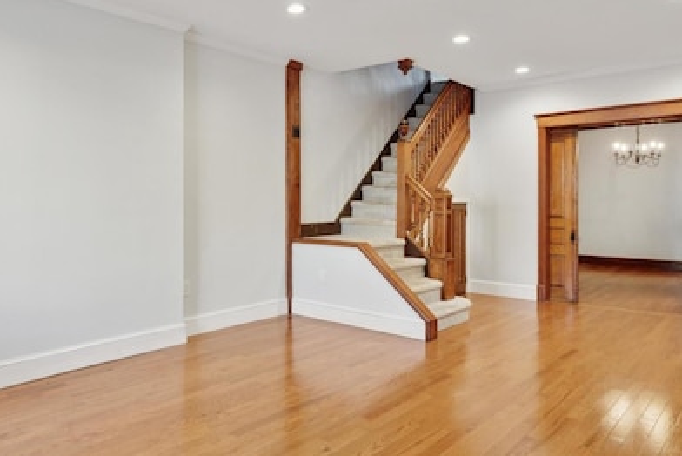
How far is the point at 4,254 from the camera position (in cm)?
333

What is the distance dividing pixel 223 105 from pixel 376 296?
233cm

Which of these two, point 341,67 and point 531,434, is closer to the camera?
point 531,434

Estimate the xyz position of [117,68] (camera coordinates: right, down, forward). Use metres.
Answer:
(-1.74, -1.24, 3.92)

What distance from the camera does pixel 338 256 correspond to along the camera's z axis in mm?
5462

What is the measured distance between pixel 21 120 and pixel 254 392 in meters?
2.40

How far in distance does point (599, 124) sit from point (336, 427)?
5236 millimetres

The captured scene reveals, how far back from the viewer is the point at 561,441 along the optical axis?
3037mm

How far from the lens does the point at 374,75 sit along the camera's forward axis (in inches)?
285

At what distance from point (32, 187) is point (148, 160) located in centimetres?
97

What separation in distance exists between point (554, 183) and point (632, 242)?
172 inches

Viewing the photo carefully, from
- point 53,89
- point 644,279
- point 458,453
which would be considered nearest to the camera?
point 458,453

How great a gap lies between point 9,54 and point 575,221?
6329 millimetres

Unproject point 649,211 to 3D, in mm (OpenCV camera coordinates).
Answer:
(5408, -341, 10382)

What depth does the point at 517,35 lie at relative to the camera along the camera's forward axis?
4983 millimetres

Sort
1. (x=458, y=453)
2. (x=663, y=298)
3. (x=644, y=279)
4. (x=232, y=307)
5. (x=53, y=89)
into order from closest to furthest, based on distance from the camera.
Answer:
(x=458, y=453) → (x=53, y=89) → (x=232, y=307) → (x=663, y=298) → (x=644, y=279)

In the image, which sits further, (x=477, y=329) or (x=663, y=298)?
(x=663, y=298)

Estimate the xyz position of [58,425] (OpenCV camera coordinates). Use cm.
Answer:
(-158, 110, 290)

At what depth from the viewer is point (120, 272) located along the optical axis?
13.3 feet

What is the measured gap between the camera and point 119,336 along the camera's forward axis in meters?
4.07

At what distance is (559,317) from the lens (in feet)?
20.0

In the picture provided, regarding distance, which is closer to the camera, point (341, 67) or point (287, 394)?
point (287, 394)

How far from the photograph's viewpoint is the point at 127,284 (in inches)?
162
